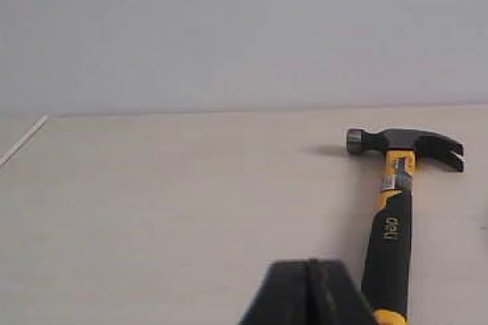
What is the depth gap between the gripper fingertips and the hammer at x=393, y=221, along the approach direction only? Around 12.0 inches to go.
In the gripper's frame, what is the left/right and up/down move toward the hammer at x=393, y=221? It's 2.3 inches to the right and 5.7 inches down.
